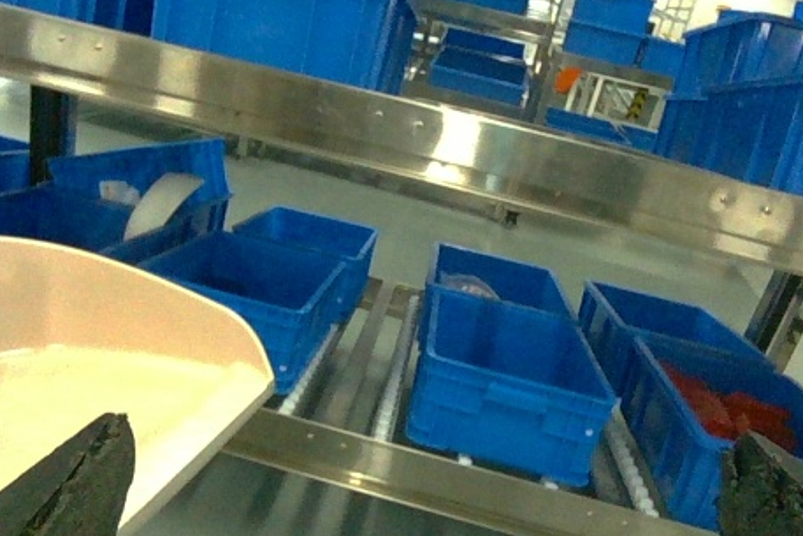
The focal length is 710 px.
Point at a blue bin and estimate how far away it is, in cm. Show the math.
Position in the image: (512, 391)
Endpoints: (420, 361), (610, 412)
Size in the image = √((610 - 420)² + (412 - 361)²) = 197 px
Physical size ≈ 31.5 cm
Depth = focal length × physical size / size in the image = 710 × 31.5 / 197 = 113.5 cm
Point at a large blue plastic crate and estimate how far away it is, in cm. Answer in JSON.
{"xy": [269, 7], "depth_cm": 96.4}
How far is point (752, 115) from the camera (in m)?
1.08
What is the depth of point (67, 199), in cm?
164.9
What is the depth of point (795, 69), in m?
1.32
